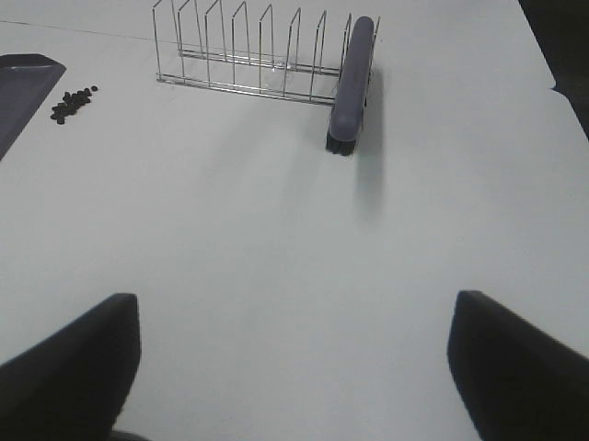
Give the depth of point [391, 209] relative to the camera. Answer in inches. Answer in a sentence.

Point [391, 209] lies at roughly 19.9 in from the camera.

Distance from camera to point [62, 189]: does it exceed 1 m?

No

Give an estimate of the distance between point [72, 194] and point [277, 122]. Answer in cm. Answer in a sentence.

Measured point to point, point [72, 194] and point [277, 122] are 26.4 cm apart.

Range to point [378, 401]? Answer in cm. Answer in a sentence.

Seen from the camera, point [378, 401] lies at a depth of 35.6 cm.

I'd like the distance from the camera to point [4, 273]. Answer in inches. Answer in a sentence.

Point [4, 273] appears at a camera distance of 16.6 in.

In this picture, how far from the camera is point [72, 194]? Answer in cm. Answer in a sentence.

The distance from the camera to point [72, 194] is 50.0 cm.

